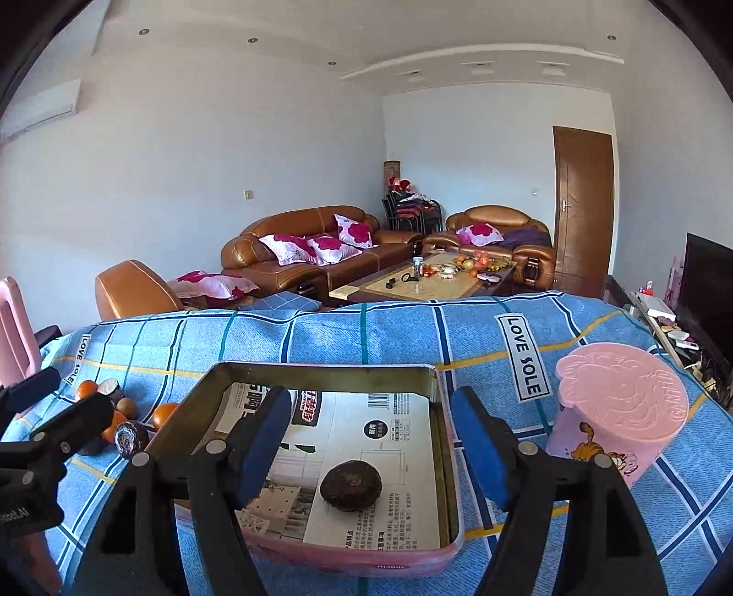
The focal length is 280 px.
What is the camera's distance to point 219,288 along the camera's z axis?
1301mm

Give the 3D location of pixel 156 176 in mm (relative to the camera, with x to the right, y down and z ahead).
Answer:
(-1733, -1135, 1590)

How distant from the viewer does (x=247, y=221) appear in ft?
8.04

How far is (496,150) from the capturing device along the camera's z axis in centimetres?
316.4

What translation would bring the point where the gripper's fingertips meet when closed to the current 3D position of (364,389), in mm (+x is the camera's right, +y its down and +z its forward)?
(-5, 27, 109)

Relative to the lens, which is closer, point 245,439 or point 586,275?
point 245,439

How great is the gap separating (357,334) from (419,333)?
61 millimetres

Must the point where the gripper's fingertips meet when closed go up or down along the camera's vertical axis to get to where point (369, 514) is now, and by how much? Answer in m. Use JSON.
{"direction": "down", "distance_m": 0.089}

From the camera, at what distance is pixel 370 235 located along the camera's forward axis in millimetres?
3111

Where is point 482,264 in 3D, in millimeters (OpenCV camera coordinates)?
(745, -339, 1734)

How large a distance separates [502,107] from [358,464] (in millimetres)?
4470

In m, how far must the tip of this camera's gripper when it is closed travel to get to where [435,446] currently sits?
0.10

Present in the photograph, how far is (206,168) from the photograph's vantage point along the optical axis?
1949mm

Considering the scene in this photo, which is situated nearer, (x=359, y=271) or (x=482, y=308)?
(x=482, y=308)

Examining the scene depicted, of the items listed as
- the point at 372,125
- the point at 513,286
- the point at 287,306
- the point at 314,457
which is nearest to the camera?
the point at 314,457

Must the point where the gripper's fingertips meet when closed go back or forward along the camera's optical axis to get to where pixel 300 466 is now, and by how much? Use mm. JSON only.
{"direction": "forward", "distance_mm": 55}

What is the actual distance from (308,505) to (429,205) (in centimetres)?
402.9

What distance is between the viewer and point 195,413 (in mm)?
201

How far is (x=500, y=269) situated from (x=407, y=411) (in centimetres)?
188.6

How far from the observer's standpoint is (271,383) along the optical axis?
244 millimetres

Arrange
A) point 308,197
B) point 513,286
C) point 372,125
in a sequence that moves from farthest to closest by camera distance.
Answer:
point 372,125, point 308,197, point 513,286

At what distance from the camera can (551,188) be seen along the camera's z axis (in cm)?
296.7

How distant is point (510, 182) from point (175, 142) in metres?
3.96

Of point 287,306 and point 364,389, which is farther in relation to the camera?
point 287,306

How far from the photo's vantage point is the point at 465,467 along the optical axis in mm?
176

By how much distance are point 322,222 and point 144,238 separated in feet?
5.96

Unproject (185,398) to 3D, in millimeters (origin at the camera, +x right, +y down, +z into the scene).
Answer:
(-154, 69, 192)
